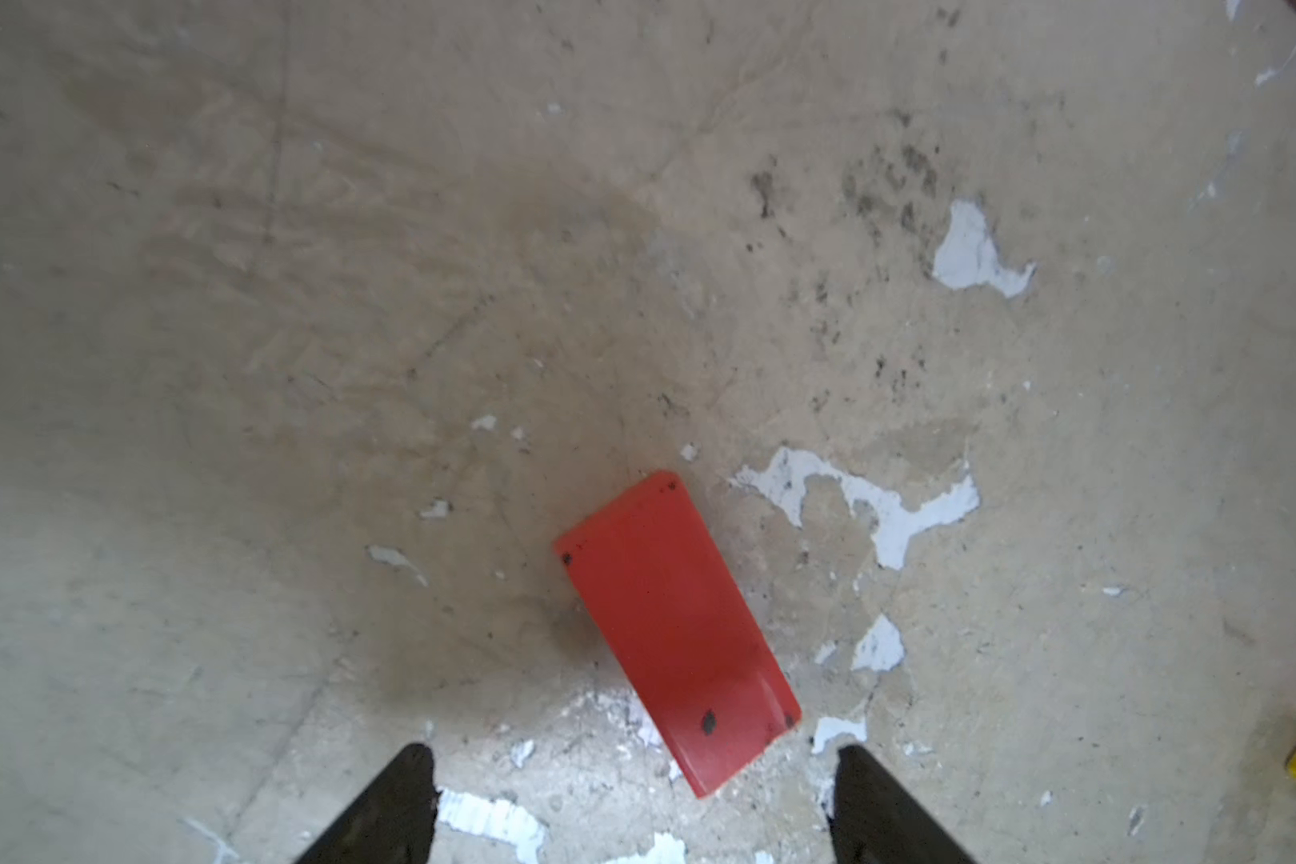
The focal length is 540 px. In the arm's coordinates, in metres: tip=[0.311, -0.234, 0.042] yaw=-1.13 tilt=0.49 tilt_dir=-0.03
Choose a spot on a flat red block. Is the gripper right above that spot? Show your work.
Flat red block: at (674, 625)
Where the gripper would land: (596, 705)
Offset right in the picture ~ 0.013 m
Offset up in the picture ~ 0.021 m
Picture right, in the arm's axes = (cos(yaw), sin(yaw)) = (cos(-1.13), sin(-1.13)) = (0.427, -0.904)
Picture up, in the arm's axes = (-sin(yaw), cos(yaw)) = (0.904, 0.427)
Move = offset right * picture right + offset up * picture up = 0.013 * (0.427, -0.904) + 0.021 * (0.904, 0.427) = (0.025, -0.003) m
New position = tip + move = (0.311, -0.234) + (0.025, -0.003) = (0.336, -0.237) m
Length of the move = sqrt(0.025**2 + (-0.003)**2) = 0.025 m
Lined up (within 0.02 m)? 0.025 >= 0.02, so no
